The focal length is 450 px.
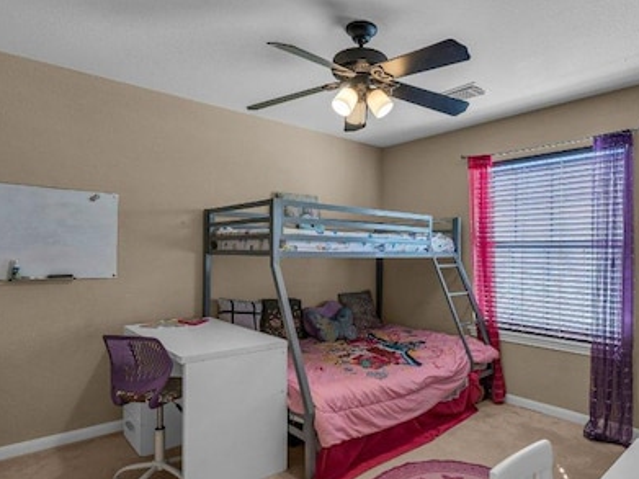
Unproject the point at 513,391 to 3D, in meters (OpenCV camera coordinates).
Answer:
(1.70, 1.32, 3.72)

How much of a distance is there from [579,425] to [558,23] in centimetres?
284

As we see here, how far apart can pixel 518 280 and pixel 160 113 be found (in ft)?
10.6

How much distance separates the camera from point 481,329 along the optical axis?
3872mm

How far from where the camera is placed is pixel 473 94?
10.7ft

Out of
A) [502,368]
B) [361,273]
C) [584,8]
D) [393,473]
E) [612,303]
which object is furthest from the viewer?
[361,273]

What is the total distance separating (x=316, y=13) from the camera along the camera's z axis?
2.30 metres

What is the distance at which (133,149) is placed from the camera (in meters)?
3.51

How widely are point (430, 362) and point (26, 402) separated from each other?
274 cm

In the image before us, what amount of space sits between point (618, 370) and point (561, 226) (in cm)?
116

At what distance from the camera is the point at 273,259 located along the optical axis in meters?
2.85

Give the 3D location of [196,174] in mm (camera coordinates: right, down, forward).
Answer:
(-977, -527, 3796)

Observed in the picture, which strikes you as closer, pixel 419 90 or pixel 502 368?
pixel 419 90

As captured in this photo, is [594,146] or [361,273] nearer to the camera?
[594,146]

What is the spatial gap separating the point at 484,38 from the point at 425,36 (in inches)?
13.4

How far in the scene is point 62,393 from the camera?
3199 millimetres

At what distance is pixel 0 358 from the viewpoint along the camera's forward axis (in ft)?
9.87

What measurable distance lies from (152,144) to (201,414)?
2.11 meters

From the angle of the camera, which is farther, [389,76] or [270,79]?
[270,79]

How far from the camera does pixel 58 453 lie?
305 centimetres

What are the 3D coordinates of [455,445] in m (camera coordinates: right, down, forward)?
(0.94, 1.42, 2.96)

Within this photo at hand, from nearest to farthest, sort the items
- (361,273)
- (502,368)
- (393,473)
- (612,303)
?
(393,473)
(612,303)
(502,368)
(361,273)

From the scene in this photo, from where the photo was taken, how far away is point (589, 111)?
3.30 metres
